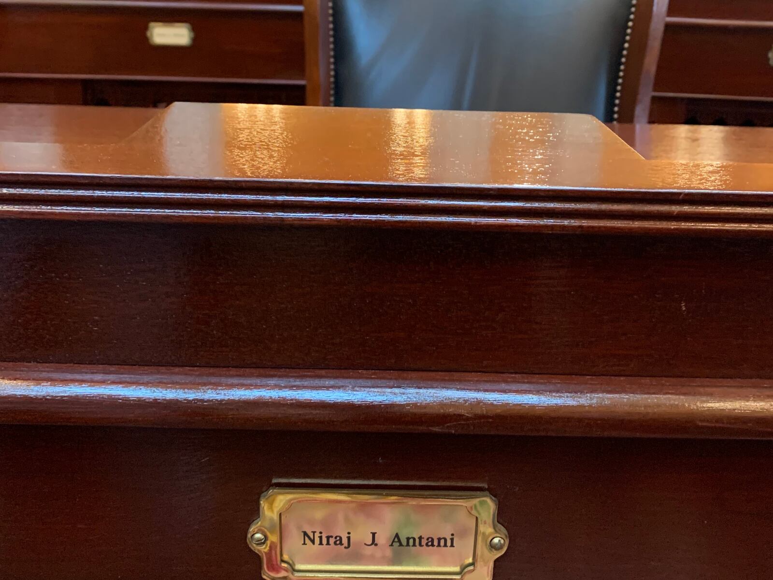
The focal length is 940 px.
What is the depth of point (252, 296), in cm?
112.8
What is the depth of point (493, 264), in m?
1.119
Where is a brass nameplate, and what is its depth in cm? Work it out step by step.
Pixel: (170, 34)
Edges: (147, 33), (193, 35)
Size in the image = sqrt((193 - 147)**2 + (35 - 33)**2) = 46 px
True size ~ 10.5 cm
Depth = focal length * true size / size in the image = 940 * 10.5 / 46 = 214.6 cm
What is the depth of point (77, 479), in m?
1.186
